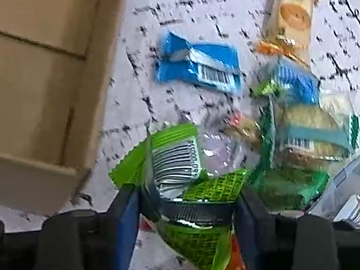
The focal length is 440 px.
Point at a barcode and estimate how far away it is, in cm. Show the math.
Position in the image: (215, 77)
Edge pixels: (197, 71), (233, 82)
Span in the image = √((233 − 197)² + (82 − 71)²) = 38 px
True span ≈ 2.9 cm
Depth = focal length × true span / span in the image = 440 × 2.9 / 38 = 33.6 cm
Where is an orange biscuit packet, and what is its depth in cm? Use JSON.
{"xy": [290, 17], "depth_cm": 37.1}
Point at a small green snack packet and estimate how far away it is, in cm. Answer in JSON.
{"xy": [192, 198], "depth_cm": 13.0}
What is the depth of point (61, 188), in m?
0.197
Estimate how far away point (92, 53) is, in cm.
27.6
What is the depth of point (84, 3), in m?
0.331
